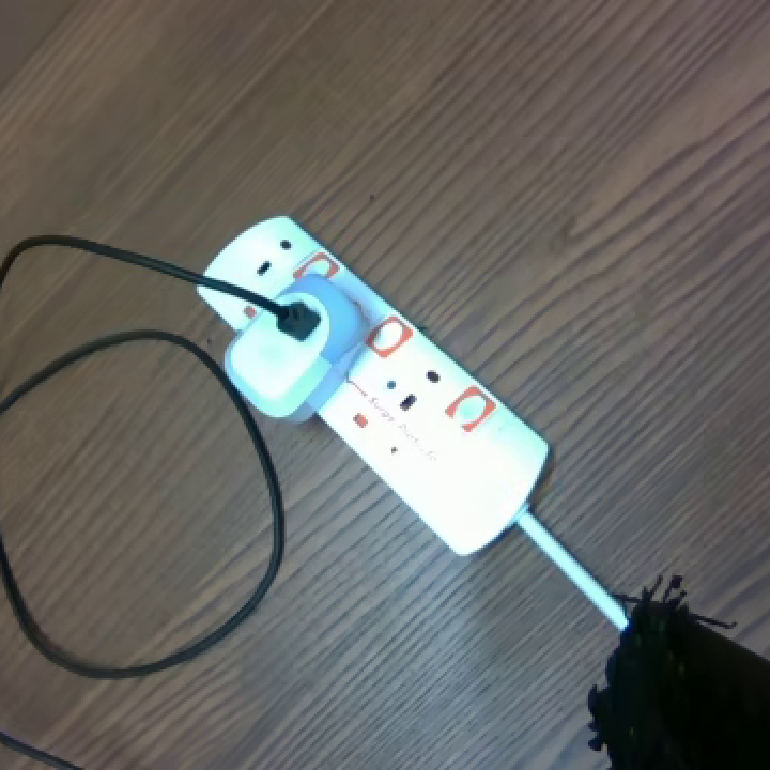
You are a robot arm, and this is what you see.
Q: Please report the distance between the fingertips and the plug @ (x=289, y=353). (in millimetres)
A: approximately 237 mm
